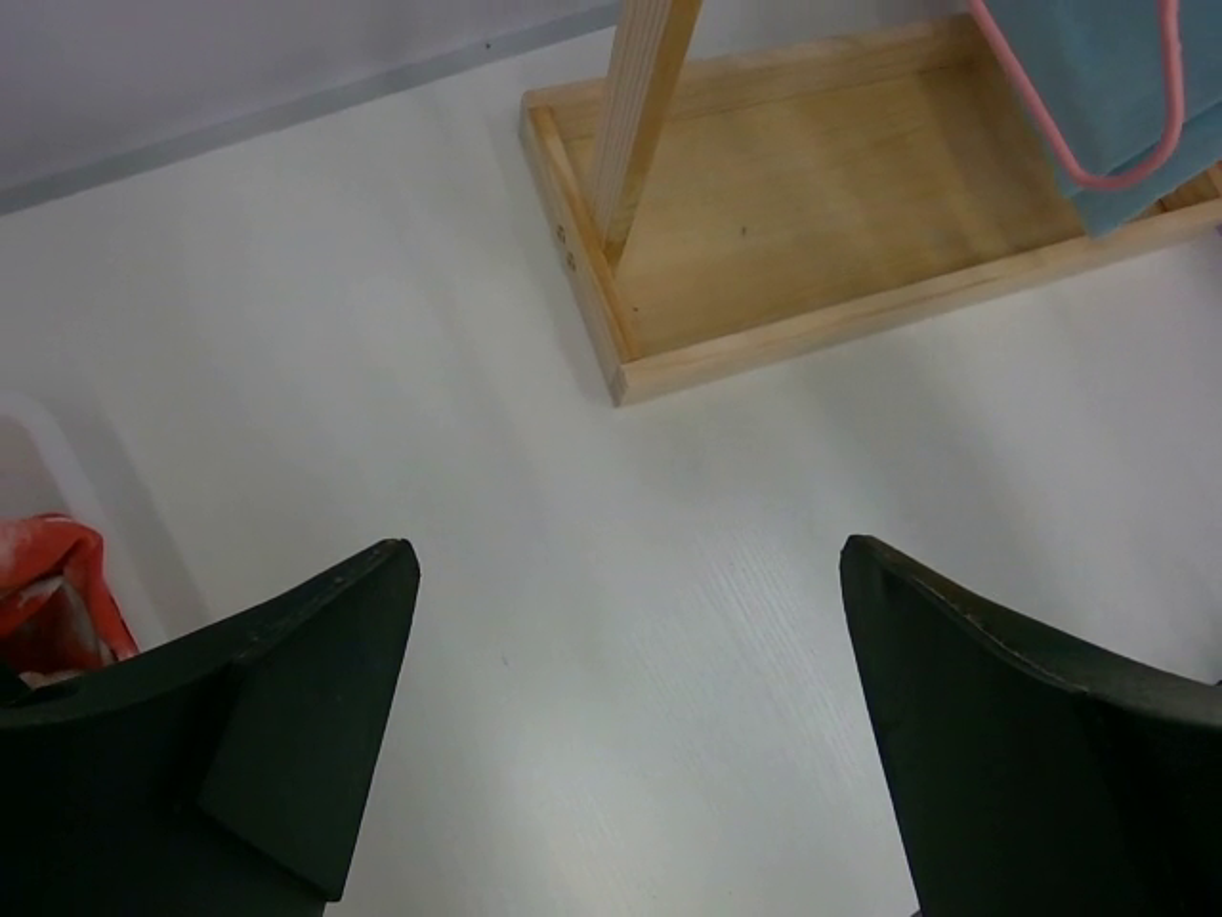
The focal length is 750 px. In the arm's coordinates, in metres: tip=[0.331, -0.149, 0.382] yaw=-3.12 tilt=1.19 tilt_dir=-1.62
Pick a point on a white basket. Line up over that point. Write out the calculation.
White basket: pixel (44, 478)
Going straight down, the gripper lands at: (541, 656)
Error right in the image ≈ -0.273 m
Error up in the image ≈ 0.084 m
Image right, in the arm's axes = (cos(yaw), sin(yaw)) = (cos(-3.12), sin(-3.12)) = (-1.000, -0.022)
Image up, in the arm's axes = (-sin(yaw), cos(yaw)) = (0.022, -1.000)
Move = error right × image right + error up × image up = -0.273 × (-1.000, -0.022) + 0.084 × (0.022, -1.000) = (0.275, -0.078) m
Goal = tip + move = (0.331, -0.149) + (0.275, -0.078) = (0.606, -0.227) m
Distance to move = √(0.275² + (-0.078)²) = 0.286 m
Lined up before moving (within 0.02 m)? 0.286 ≥ 0.02, so no
